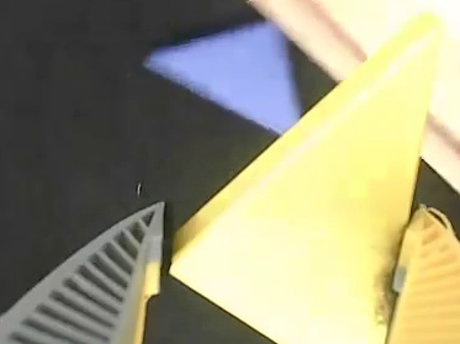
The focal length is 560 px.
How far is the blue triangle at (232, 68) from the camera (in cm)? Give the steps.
True size ~ 3.3 cm
Edge pixels: (216, 102), (255, 23)
Size in the image = sqrt((255 - 216)**2 + (102 - 23)**2) = 88 px
Distance = focal length * true size / size in the image = 560 * 3.3 / 88 = 21.0 cm
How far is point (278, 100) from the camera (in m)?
0.212
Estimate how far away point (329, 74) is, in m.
0.207
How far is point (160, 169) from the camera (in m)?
0.228
